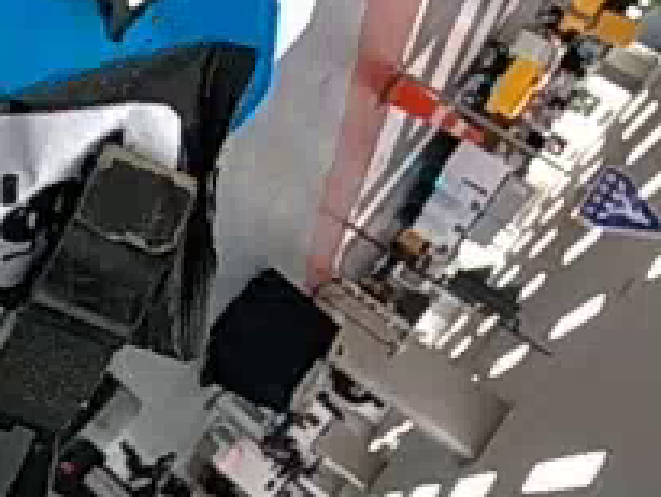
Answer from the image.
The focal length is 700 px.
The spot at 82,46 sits 44.1 centimeters from the camera.
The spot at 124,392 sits 253.3 centimeters from the camera.
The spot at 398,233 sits 853.4 centimeters from the camera.
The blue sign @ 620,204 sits 478.7 centimeters from the camera.
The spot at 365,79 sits 434.3 centimeters from the camera.
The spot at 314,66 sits 339.3 centimeters from the camera.
